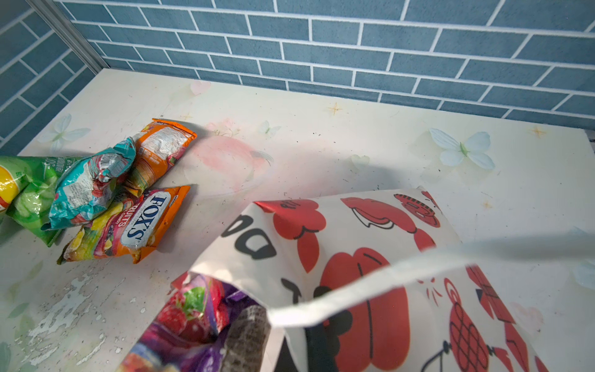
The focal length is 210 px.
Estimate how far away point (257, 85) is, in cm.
52.9
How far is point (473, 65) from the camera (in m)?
0.365
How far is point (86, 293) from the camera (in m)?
0.315
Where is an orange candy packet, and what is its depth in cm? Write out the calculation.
Location: (164, 140)
Edge pixels: (129, 173), (181, 125)
Size in pixels = sqrt((181 - 129)^2 + (173 - 125)^2) = 71 px
Real size ≈ 12.6 cm
Depth = focal length * real size / size in pixels = 210 * 12.6 / 71 = 37.3 cm
